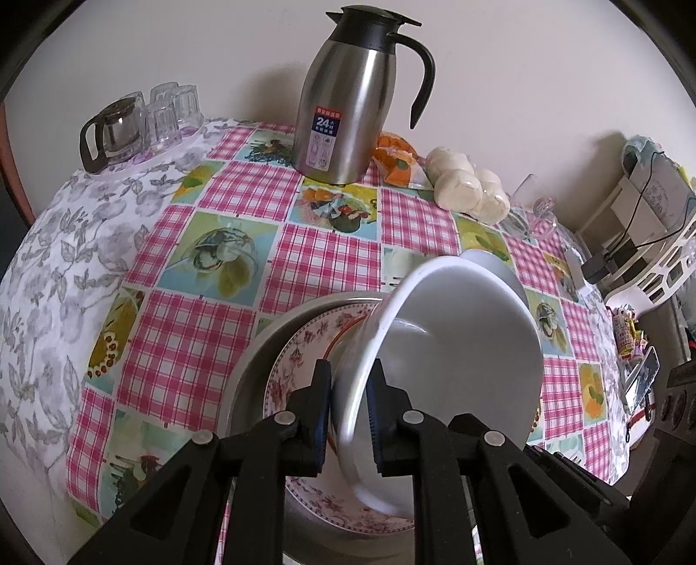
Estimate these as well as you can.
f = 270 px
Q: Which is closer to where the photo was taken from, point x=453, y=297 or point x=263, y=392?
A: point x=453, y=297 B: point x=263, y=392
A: A
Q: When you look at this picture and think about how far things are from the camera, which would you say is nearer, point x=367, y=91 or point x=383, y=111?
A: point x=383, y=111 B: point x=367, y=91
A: B
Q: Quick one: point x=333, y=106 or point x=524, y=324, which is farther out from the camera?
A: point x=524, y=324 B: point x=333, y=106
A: B
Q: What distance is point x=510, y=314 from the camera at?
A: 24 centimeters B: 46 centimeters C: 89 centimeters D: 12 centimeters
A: D
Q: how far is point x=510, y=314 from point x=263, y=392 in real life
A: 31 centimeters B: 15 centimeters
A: B
